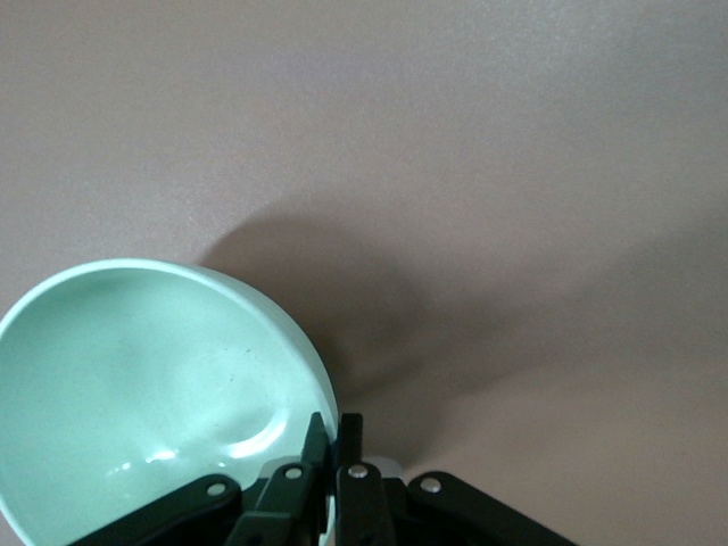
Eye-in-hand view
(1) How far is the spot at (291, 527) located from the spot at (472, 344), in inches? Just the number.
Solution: 4.7
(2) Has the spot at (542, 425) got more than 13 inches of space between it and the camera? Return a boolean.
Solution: False
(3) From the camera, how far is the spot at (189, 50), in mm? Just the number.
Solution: 182
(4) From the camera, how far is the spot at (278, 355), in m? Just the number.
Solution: 0.183
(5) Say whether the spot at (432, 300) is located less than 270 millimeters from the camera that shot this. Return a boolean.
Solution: True
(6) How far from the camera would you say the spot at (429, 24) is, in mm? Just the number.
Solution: 163
